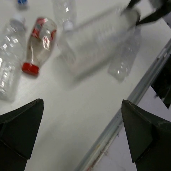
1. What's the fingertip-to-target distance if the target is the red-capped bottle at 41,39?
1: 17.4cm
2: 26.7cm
2
